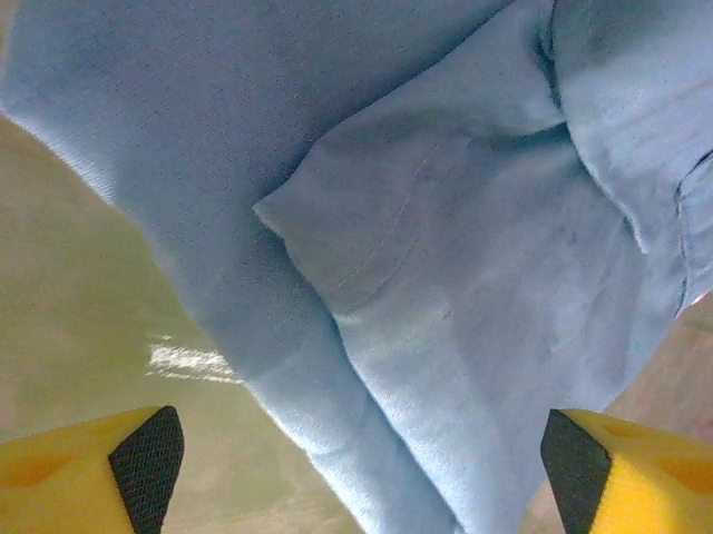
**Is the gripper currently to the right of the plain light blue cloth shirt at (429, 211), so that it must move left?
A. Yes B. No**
B

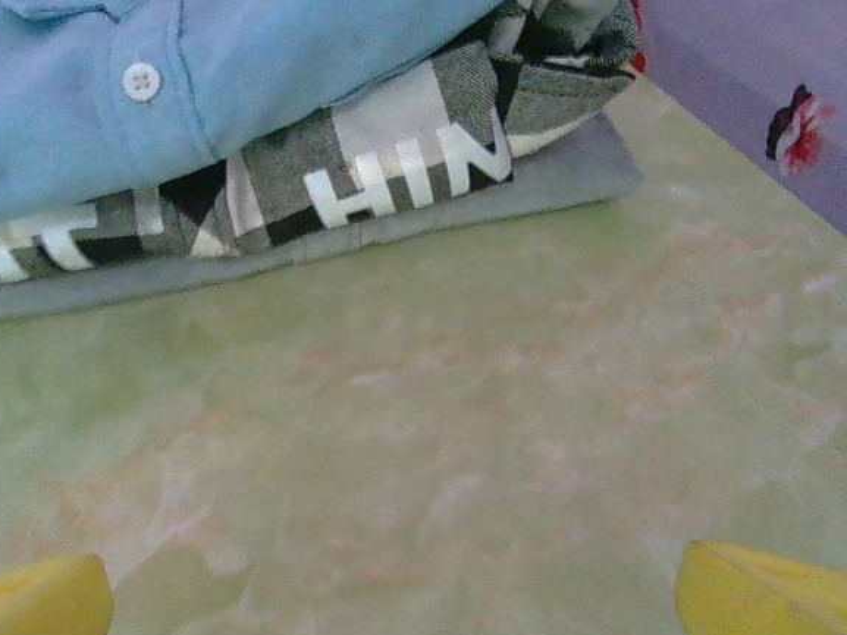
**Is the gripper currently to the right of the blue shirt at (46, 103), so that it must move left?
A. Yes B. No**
A

